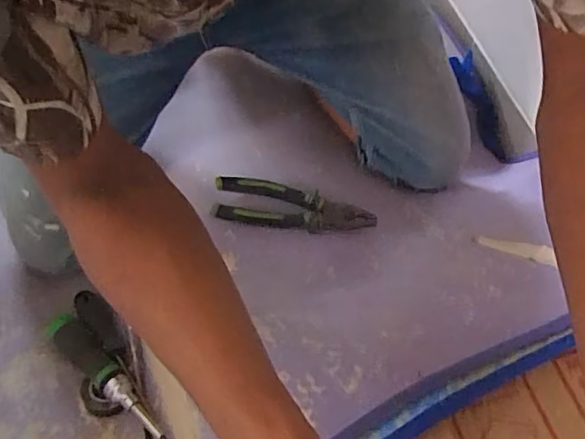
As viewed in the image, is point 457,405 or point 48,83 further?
point 457,405

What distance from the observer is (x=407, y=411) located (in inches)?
15.98

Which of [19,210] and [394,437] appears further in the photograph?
[19,210]

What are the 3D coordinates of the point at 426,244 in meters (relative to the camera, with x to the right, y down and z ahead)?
(0.164, 0.031, 0.658)

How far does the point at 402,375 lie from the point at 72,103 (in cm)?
31.1

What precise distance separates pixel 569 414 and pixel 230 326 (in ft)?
0.97

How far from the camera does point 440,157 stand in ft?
2.22

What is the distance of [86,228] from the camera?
32.7 centimetres

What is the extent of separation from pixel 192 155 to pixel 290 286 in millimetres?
197

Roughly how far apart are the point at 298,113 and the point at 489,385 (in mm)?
441

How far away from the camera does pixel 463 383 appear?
0.42m

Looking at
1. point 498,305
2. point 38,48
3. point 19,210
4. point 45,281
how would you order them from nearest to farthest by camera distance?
point 38,48
point 498,305
point 19,210
point 45,281

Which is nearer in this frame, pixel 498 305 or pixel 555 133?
pixel 555 133

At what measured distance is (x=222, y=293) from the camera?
346 mm

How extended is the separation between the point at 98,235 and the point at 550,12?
0.955 ft

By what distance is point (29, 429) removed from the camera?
56.2 centimetres

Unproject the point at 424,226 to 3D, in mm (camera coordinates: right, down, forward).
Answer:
(171, 8, 692)

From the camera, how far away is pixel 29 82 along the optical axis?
275 millimetres

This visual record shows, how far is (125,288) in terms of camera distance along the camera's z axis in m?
0.33

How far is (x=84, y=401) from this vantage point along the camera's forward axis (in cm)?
59.9

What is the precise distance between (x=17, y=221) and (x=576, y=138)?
558 millimetres

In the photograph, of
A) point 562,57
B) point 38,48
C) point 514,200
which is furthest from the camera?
point 514,200

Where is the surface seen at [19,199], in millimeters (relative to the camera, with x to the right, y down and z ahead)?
(-316, -23, 608)
